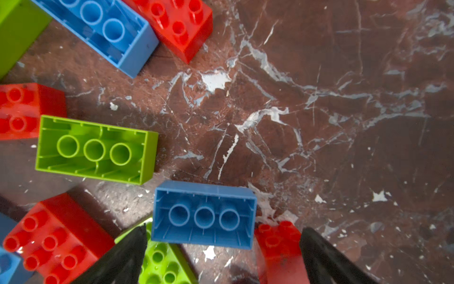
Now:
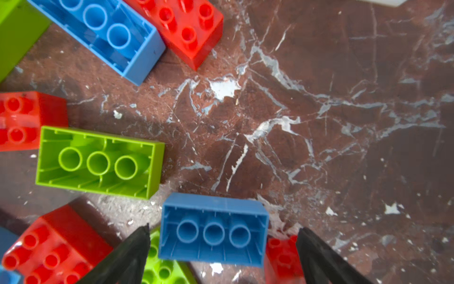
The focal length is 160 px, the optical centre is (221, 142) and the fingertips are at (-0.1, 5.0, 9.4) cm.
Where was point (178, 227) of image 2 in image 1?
[170, 210]
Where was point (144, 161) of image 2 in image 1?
[138, 150]
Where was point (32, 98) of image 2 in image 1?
[32, 89]
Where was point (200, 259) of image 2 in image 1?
[191, 241]
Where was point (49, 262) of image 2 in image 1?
[47, 244]
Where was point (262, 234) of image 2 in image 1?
[251, 218]
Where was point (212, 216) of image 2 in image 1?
[204, 202]
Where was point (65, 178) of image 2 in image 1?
[63, 165]
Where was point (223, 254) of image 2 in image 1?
[214, 237]
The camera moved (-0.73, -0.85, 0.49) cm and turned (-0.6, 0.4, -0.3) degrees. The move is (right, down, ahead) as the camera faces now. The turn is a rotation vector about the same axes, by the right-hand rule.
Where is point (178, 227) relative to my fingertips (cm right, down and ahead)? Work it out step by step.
Match in image 1: (170, 210)
Lens distortion: small
Corrected for the turn = (170, 210) rotated by (0.6, -0.4, 0.3) degrees = (169, 208)
Disparity in y = 208 - 227 = -19 px
Pixels from centre = 208 - 142 = 66 px
Depth = (focal length * move down - pixels from centre * move ahead) / disparity = (160 * (-0.85) - 66 * 0.49) / (-19) = (-136 - 32.34) / (-19) = -168.34 / (-19) = 8.9 cm
Right of the camera ~ -2.3 cm
Down from the camera ~ 4.3 cm
From the fingertips = (right, down, depth) - fingertips = (-2.3, 4.3, 8.9) - (-0.1, 5.0, 9.4) = (-2.2, -0.7, -0.5) cm
Is that point where the fingertips would close? maybe
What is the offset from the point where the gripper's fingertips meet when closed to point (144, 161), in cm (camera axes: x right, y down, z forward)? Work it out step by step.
Match in image 1: (138, 150)
Lens distortion: small
Corrected for the turn = (138, 150) rotated by (0.6, -0.4, 0.3) degrees = (137, 148)
Disparity in y = 148 - 161 = -13 px
Pixels from centre = 148 - 142 = 6 px
Depth = (focal length * move down - pixels from centre * move ahead) / disparity = (160 * (-0.85) - 6 * 0.49) / (-13) = (-136 - 2.94) / (-13) = -138.94 / (-13) = 10.7 cm
Right of the camera = (x - centre x) * depth / focal length = (144 - 221) * 10.7 / 160 = -5.1 cm
Down from the camera = (y - centre y) * depth / focal length = (161 - 142) * 10.7 / 160 = 1.3 cm
From the fingertips = (right, down, depth) - fingertips = (-5.1, 1.3, 10.7) - (-0.1, 5.0, 9.4) = (-5.0, -3.7, 1.3) cm
Is that point where the fingertips would close? no
